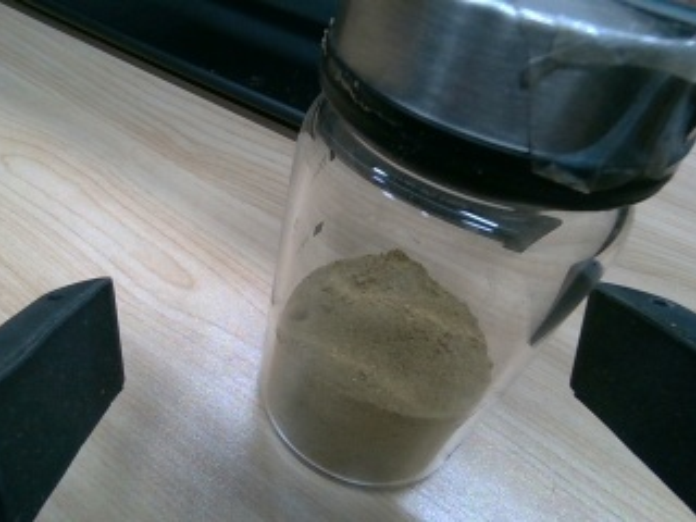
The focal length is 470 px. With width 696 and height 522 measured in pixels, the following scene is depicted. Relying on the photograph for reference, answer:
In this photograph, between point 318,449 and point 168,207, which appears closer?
point 318,449

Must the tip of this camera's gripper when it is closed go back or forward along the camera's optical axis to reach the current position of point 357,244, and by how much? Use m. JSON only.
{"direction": "back", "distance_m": 0.037}

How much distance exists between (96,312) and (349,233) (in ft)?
0.148

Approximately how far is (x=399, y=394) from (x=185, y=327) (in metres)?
0.079

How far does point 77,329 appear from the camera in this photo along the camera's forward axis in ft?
0.234

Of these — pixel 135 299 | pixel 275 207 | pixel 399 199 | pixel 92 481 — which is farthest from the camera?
pixel 275 207

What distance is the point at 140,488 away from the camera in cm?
10.8

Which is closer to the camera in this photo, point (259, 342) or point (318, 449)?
point (318, 449)

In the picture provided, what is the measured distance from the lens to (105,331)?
80mm

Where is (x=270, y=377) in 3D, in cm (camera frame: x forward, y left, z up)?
(11.9, 2.0, -3.0)

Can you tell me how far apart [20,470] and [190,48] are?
0.261m

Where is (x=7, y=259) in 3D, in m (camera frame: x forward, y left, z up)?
(0.144, 0.111, 0.000)

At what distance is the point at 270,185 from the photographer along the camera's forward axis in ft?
0.672

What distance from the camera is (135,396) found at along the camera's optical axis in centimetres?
12.3

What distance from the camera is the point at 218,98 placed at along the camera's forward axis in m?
0.248

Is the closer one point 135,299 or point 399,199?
point 399,199

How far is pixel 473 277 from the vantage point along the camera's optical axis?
72mm

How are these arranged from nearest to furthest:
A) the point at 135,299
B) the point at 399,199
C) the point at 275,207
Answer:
the point at 399,199
the point at 135,299
the point at 275,207

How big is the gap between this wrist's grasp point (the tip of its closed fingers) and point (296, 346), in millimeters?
20

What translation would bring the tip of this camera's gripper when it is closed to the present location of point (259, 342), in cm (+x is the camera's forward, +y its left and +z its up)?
(3.3, 2.6, -1.9)

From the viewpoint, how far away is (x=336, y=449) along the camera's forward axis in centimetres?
11.1

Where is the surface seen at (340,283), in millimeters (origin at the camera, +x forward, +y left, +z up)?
(81, 1, -4)

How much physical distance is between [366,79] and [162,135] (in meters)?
0.181

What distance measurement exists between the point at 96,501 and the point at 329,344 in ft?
0.224

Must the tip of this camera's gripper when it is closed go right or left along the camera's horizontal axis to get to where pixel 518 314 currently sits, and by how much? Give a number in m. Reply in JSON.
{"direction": "right", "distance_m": 0.029}

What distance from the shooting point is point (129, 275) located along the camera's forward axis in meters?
0.152

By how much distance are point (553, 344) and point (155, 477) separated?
0.450 feet
